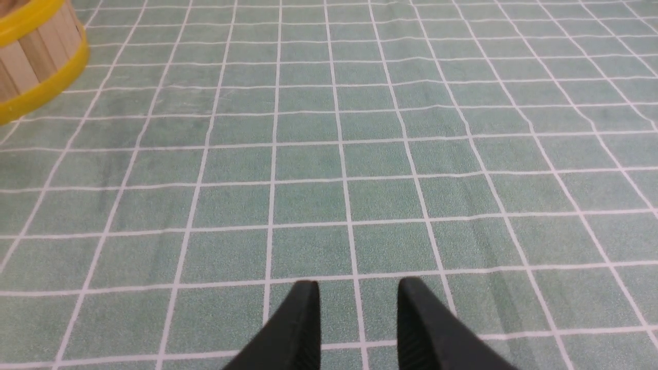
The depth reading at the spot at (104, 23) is 478 mm.
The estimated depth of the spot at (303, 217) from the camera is 287 mm.
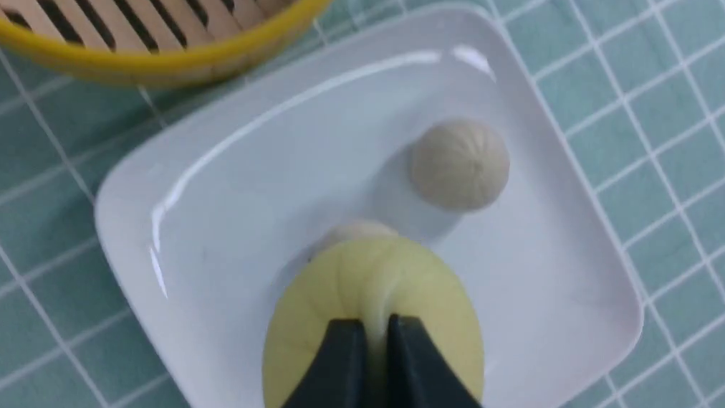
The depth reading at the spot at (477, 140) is 335 mm.
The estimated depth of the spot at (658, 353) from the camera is 409 mm.
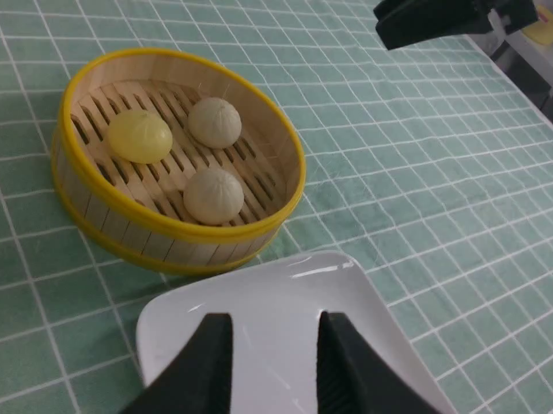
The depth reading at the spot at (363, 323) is 484 mm.
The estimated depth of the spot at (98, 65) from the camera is 467 mm.
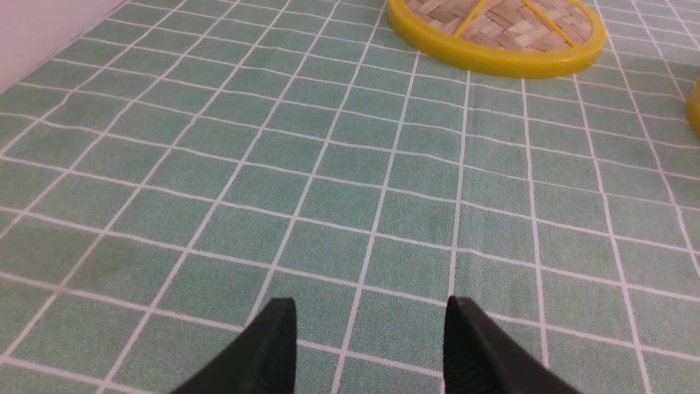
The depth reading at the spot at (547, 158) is 377 mm.
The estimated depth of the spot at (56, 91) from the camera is 384 mm.
